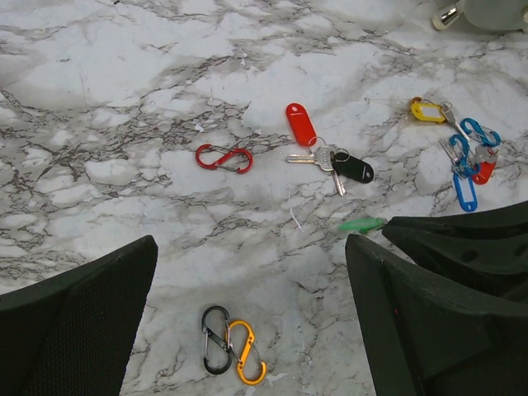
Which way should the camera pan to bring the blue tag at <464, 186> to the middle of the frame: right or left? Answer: Right.
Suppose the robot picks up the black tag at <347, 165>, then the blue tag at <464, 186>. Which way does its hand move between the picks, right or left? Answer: Right.
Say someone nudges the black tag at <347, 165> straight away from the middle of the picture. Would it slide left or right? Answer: Right.
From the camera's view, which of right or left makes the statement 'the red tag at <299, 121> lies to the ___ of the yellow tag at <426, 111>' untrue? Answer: Right.
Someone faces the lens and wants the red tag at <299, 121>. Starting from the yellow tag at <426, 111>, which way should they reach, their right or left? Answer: Right.
